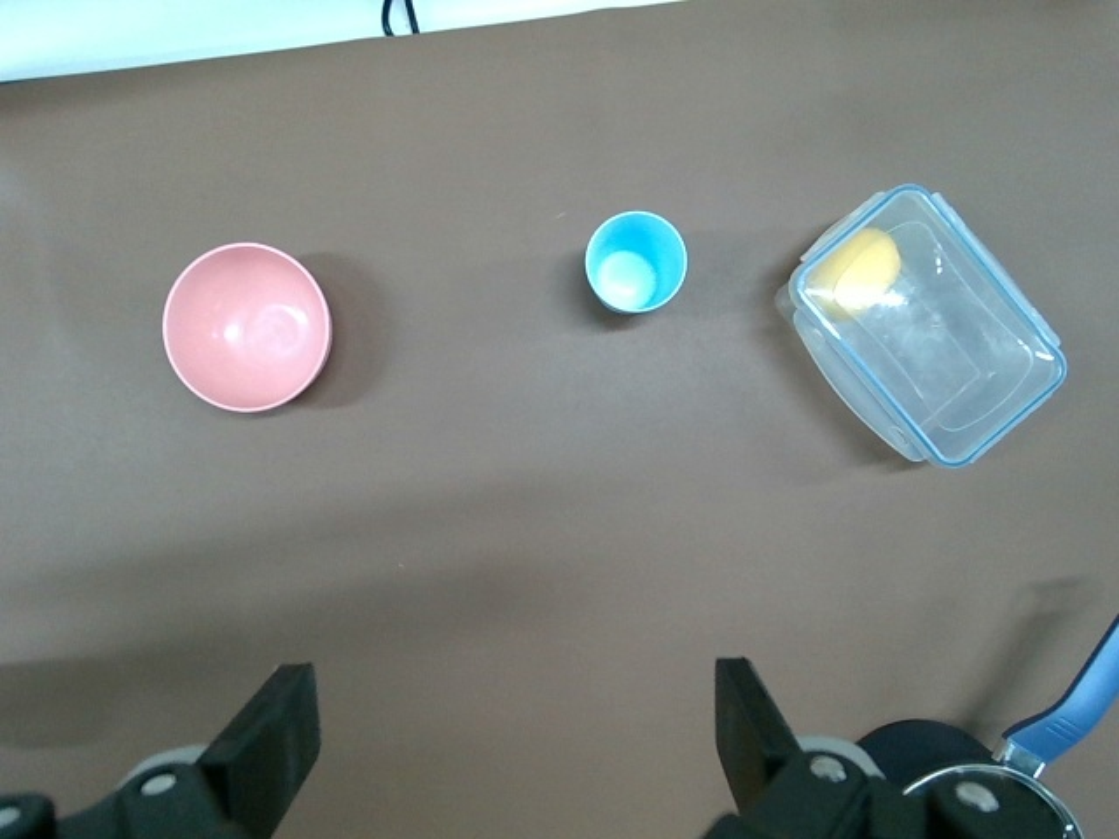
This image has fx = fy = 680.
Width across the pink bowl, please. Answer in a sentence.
In reality, the pink bowl is 13.1 centimeters wide.
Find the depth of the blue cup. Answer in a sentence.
In camera coordinates, the blue cup has a depth of 58.3 centimeters.
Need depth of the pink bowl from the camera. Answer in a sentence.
The picture puts the pink bowl at a depth of 57.4 centimeters.
